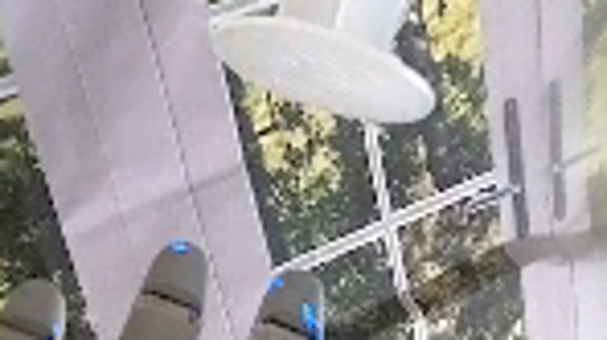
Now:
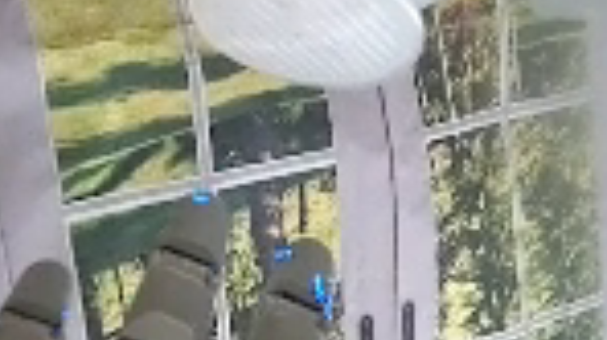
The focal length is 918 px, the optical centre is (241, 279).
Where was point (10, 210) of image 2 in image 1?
[158, 17]
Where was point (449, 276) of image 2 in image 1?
[594, 51]
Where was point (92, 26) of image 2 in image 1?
out of view
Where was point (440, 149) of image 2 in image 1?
out of view
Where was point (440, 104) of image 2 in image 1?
out of view
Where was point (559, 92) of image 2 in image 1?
out of view
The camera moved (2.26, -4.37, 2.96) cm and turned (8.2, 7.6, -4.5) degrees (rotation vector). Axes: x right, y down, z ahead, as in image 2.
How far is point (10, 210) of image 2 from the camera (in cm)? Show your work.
In image 1: (158, 17)
Lens distortion: small, but non-square pixels can throw off triangulation
Depth ~ 64.1 cm
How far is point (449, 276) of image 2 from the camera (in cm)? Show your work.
In image 1: (594, 51)
Lens distortion: small, but non-square pixels can throw off triangulation
Depth ~ 84.7 cm
